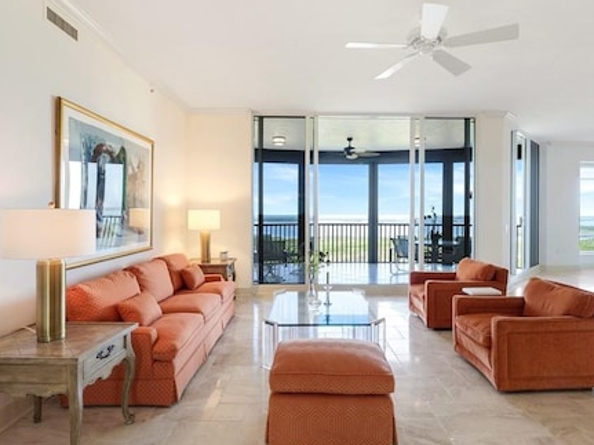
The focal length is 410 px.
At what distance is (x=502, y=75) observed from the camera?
15.5 feet

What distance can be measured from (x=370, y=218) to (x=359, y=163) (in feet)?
4.21

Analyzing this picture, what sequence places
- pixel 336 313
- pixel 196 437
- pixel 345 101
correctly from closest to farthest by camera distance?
pixel 196 437 → pixel 336 313 → pixel 345 101

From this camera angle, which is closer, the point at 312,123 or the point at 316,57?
the point at 316,57

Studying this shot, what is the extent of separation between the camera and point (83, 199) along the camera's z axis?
354 centimetres

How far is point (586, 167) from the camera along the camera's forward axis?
377 inches

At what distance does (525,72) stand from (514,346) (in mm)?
3259

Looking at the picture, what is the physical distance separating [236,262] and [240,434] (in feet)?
13.6

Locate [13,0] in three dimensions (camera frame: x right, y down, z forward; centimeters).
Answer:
(-184, -144, 270)

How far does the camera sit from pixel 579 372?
10.1ft

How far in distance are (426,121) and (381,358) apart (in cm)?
536

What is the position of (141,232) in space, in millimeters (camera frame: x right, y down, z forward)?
(-1786, 107, 4799)

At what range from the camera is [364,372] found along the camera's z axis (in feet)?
7.79

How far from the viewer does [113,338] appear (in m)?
2.51

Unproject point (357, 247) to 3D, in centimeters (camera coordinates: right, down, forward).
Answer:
(145, 58, 966)

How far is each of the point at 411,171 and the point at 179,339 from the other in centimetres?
515

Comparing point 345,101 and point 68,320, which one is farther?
point 345,101

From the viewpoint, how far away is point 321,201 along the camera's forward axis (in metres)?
7.01

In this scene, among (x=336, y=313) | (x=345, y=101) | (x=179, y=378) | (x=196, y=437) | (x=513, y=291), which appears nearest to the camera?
(x=196, y=437)

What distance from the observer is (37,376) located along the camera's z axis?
83.9 inches

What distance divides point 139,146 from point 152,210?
2.80ft

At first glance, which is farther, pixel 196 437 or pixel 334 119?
pixel 334 119

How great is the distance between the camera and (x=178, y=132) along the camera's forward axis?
620cm
